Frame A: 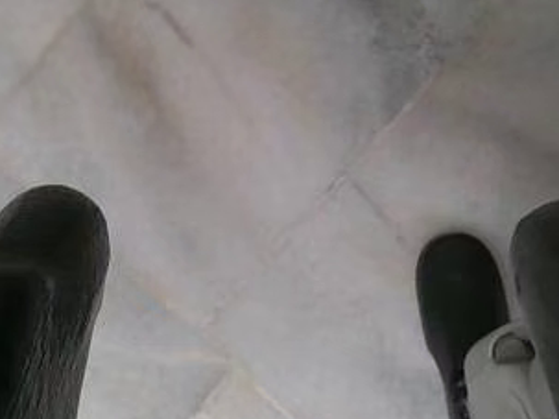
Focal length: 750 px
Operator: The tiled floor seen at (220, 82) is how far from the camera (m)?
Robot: 0.647 m
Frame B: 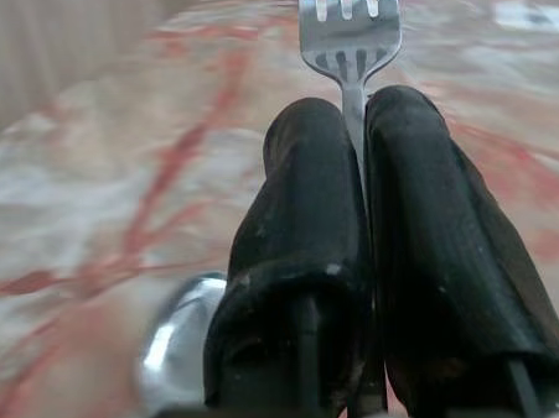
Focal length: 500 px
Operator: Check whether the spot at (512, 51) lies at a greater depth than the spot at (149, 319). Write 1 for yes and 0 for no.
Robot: 1
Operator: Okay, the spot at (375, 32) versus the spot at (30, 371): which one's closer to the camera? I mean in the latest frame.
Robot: the spot at (375, 32)
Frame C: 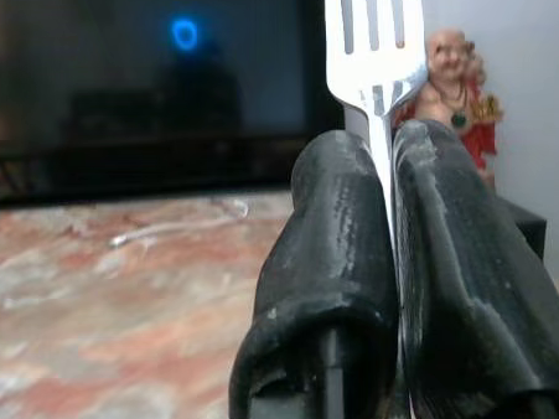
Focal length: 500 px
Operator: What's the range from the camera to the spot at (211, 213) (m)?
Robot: 0.794 m
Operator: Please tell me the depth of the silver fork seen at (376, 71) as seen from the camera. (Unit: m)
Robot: 0.109 m
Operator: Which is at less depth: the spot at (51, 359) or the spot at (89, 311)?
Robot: the spot at (51, 359)
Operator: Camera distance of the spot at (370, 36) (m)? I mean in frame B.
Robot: 0.111 m
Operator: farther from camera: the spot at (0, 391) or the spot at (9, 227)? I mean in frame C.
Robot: the spot at (9, 227)
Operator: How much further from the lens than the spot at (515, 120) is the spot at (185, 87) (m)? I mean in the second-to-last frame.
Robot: 0.064 m
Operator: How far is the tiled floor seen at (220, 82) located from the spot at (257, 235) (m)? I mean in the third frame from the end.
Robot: 0.135 m
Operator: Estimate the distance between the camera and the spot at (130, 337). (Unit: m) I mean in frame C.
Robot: 0.443 m
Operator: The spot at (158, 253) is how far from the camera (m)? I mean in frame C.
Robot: 0.632 m
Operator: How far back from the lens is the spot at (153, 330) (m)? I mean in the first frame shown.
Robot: 0.663 m
